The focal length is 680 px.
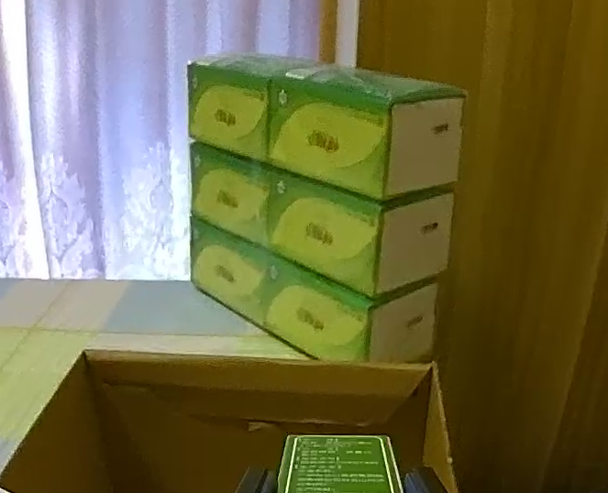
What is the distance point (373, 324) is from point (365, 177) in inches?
4.81

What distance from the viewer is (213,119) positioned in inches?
25.73

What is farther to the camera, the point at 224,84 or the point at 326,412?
the point at 224,84

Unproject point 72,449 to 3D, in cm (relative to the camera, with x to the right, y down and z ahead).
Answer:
(-13.7, 11.7, 37.7)

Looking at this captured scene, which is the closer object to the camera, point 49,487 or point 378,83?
point 49,487

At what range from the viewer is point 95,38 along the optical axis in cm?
150.3

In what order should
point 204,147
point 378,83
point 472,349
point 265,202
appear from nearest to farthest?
point 378,83
point 265,202
point 204,147
point 472,349

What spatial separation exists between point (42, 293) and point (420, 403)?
512mm

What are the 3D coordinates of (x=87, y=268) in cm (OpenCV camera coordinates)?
(-55.3, 4.8, 170.3)

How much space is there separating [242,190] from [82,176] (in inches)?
43.07

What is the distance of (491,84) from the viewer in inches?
27.01

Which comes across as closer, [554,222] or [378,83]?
[378,83]

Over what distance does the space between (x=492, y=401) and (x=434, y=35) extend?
459 millimetres

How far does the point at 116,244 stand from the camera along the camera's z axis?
1.696m

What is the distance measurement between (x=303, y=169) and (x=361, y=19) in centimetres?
19.6

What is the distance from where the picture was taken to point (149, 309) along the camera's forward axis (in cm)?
71.3

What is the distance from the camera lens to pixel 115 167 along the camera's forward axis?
1.620m

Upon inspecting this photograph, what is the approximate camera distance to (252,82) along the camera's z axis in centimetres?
59.7

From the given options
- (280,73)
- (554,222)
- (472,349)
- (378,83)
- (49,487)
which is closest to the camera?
(49,487)

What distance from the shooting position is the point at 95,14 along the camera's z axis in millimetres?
1478

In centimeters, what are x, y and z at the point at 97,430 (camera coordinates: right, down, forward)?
(-13.2, 11.4, 41.3)

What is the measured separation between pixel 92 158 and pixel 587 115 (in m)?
1.227

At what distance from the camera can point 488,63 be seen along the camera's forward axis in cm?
67.8
